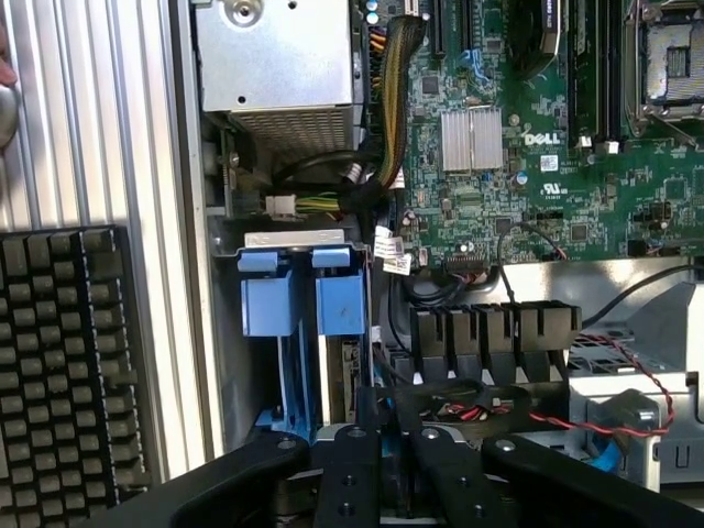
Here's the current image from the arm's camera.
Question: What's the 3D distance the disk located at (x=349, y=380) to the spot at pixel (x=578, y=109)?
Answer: I'd say 260 millimeters.

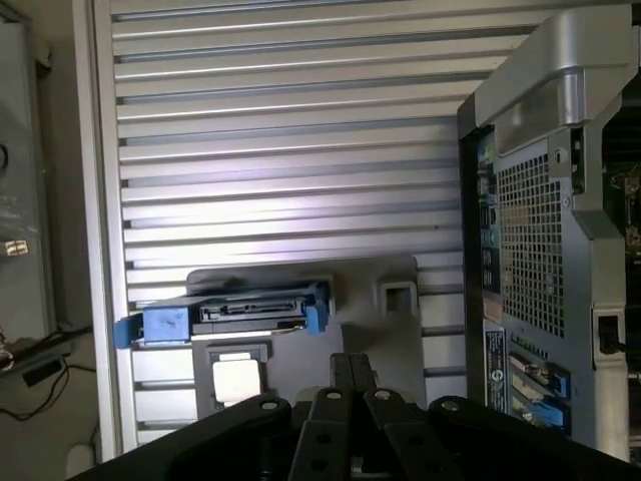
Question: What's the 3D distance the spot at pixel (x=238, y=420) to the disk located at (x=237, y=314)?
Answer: I'd say 129 millimeters.

